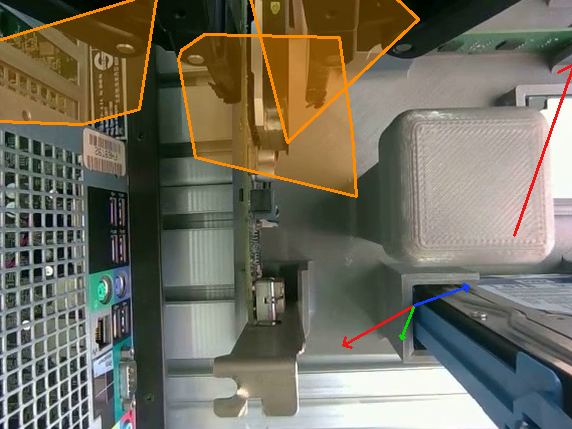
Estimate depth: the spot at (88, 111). 8.0 inches.
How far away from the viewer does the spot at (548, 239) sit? 2.7 inches.
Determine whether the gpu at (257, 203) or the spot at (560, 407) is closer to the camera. The spot at (560, 407).
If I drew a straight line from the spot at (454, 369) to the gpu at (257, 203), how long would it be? 3.3 inches.
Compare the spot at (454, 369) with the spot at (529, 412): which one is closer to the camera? The spot at (529, 412).
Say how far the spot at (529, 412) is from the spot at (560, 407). 0.4 inches.
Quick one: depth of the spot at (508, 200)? 2.7 inches.
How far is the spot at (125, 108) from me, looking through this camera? 8.1 inches.
